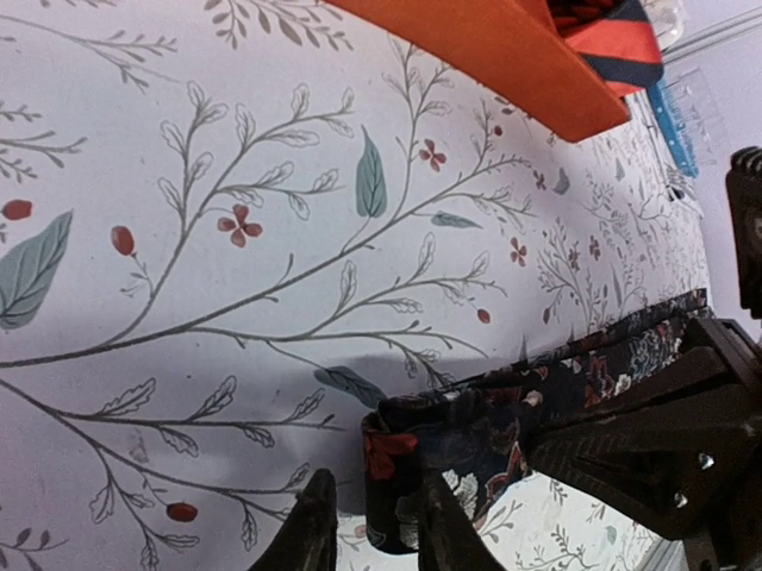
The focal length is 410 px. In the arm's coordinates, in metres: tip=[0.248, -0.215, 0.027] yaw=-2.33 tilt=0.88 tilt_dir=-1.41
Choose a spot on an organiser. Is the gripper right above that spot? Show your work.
Organiser: at (500, 48)
Spot straight below the gripper: (365, 480)
Error right in the picture ≈ 0.067 m
Error up in the picture ≈ 0.172 m
Picture right, in the arm's axes = (cos(yaw), sin(yaw)) = (cos(-2.33), sin(-2.33)) = (-0.688, -0.725)
Picture up, in the arm's axes = (-sin(yaw), cos(yaw)) = (0.725, -0.688)
Move = error right × picture right + error up × picture up = 0.067 × (-0.688, -0.725) + 0.172 × (0.725, -0.688) = (0.079, -0.167) m
Goal = tip + move = (0.248, -0.215) + (0.079, -0.167) = (0.327, -0.382) m
Length of the move = √(0.079² + (-0.167)²) = 0.185 m
Lined up (within 0.02 m)? 0.185 ≥ 0.02, so no
